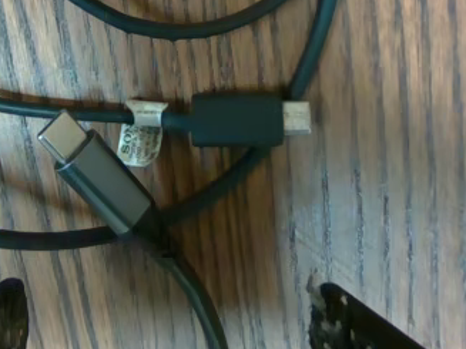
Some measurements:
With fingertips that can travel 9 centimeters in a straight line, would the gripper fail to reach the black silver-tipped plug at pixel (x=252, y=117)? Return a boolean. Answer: False
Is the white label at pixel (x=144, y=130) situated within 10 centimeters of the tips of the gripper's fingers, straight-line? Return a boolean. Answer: True
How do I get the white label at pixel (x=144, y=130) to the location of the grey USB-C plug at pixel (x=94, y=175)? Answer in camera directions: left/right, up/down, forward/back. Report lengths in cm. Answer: Left 1.1 centimeters, down 1.1 centimeters, back 0.8 centimeters
